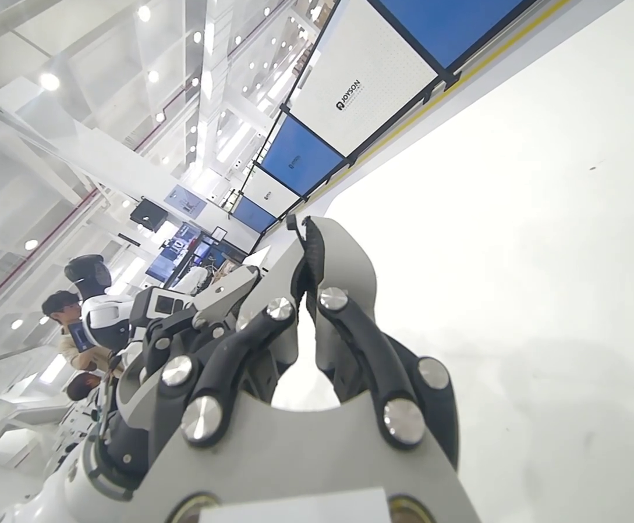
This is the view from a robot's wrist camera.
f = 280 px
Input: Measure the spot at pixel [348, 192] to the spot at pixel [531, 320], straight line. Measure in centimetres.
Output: 52.7
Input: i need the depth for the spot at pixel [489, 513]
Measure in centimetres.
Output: 14.9
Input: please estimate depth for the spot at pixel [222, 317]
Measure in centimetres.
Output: 18.4
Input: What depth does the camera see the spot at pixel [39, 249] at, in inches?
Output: 167.0
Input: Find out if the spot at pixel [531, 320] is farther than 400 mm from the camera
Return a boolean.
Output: False
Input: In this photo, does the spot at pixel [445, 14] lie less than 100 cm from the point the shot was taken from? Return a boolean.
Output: False
